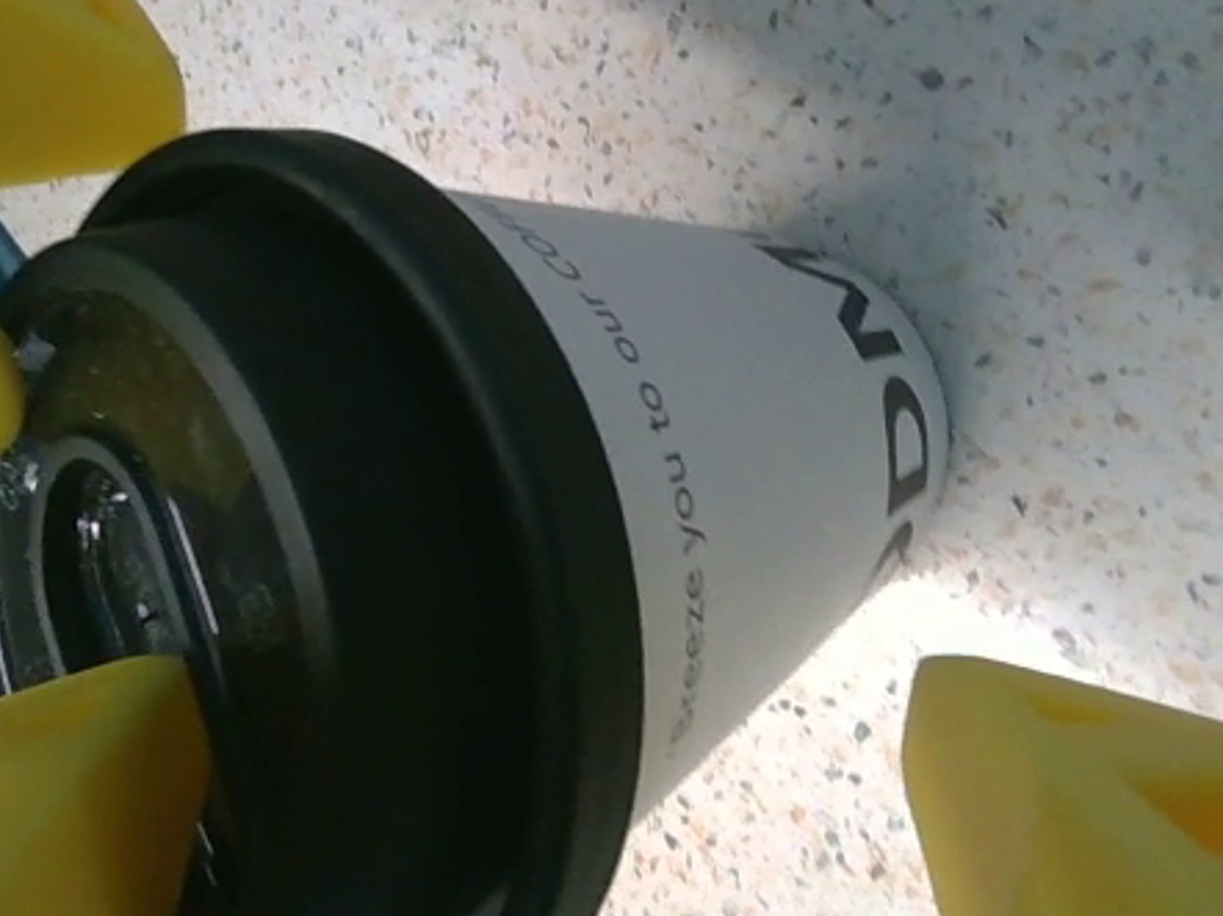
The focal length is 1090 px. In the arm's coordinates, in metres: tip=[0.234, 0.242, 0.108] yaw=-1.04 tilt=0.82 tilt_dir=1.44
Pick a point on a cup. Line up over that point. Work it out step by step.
Cup: pixel (756, 435)
Where the gripper would land: (554, 709)
Error right in the picture ≈ 0.003 m
Error up in the picture ≈ 0.021 m
Picture right, in the arm's axes = (cos(yaw), sin(yaw)) = (cos(-1.04), sin(-1.04)) = (0.506, -0.862)
Picture up, in the arm's axes = (-sin(yaw), cos(yaw)) = (0.862, 0.506)
Move = error right × picture right + error up × picture up = 0.003 × (0.506, -0.862) + 0.021 × (0.862, 0.506) = (0.020, 0.008) m
New position = tip + move = (0.234, 0.242) + (0.020, 0.008) = (0.254, 0.250) m
Distance to move = √(0.020² + 0.008²) = 0.022 m
Lined up to begin with (within 0.02 m)? 0.022 ≥ 0.02, so no
